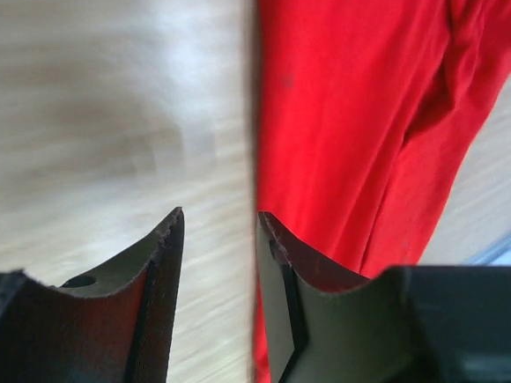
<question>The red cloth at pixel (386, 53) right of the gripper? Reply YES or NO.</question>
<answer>YES</answer>
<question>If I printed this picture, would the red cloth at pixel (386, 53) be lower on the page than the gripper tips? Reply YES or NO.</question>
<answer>NO</answer>
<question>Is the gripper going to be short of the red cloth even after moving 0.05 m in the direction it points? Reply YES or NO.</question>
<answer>YES</answer>
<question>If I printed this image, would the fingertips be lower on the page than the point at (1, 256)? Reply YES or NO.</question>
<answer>NO</answer>
